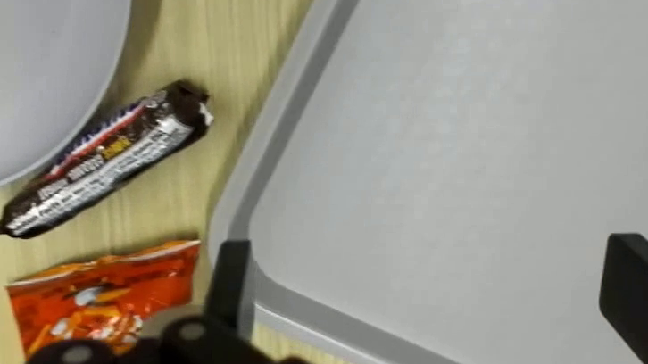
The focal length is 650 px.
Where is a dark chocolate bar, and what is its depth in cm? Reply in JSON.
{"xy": [108, 161], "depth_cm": 33.3}
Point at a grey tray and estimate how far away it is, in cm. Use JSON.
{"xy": [353, 341], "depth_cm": 38.1}
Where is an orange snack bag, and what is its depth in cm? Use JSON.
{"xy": [108, 295], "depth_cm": 35.4}
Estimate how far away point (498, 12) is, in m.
0.314
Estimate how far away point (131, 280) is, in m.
0.355
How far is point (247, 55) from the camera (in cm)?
33.1
